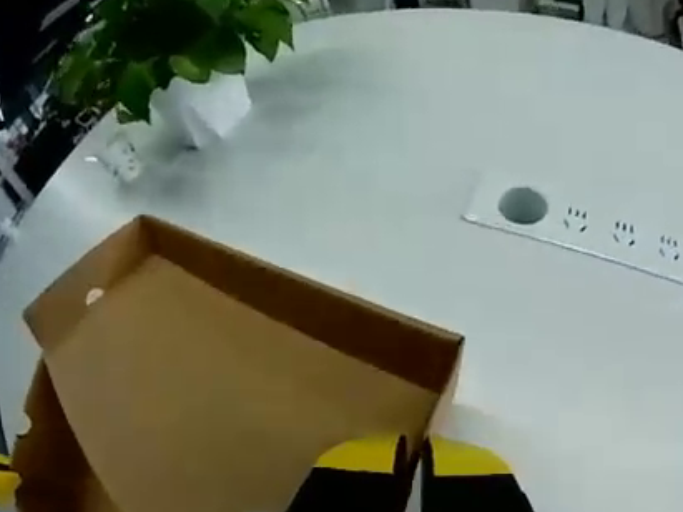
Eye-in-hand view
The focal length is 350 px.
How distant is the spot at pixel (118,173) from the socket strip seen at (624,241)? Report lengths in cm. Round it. Just about 71 centimeters.
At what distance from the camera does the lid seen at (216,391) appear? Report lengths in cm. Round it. The lid seen at (216,391) sits about 18 centimeters away.
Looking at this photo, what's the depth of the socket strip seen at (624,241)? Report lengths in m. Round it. Somewhere near 0.20 meters.
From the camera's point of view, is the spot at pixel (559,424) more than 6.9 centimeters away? Yes
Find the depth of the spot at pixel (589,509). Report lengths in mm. That's 118 millimeters.
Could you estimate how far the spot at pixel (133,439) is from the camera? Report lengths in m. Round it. About 0.15 meters from the camera.
